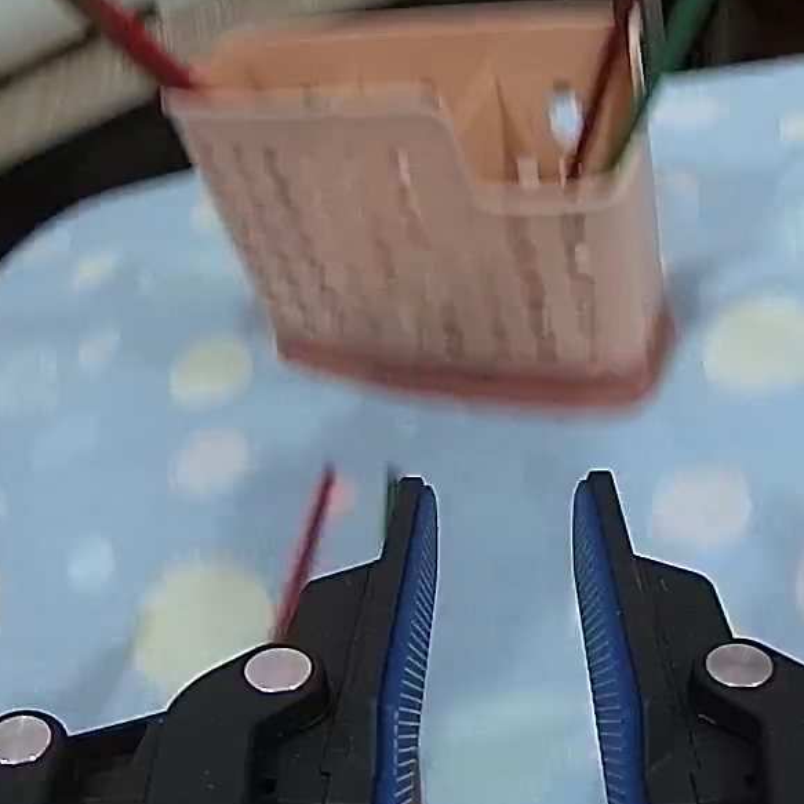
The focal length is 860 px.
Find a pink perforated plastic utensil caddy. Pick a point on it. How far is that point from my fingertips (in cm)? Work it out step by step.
Where the fingertips would meet: pixel (512, 532), depth ≈ 12.9 cm
Pink perforated plastic utensil caddy: pixel (378, 162), depth ≈ 29.2 cm
Ahead = object depth - fingertip depth = 29.2 - 12.9 = 16.3 cm
Right of the fingertips ≈ -4.5 cm
Down from the fingertips ≈ -8.3 cm
Total distance = sqrt(ahead^2 + right^2 + down^2) = sqrt(16.3^2 + (-4.5)^2 + (-8.3)^2) = 18.8 cm
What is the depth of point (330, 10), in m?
0.62
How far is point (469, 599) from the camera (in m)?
0.29
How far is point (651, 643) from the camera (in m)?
0.09
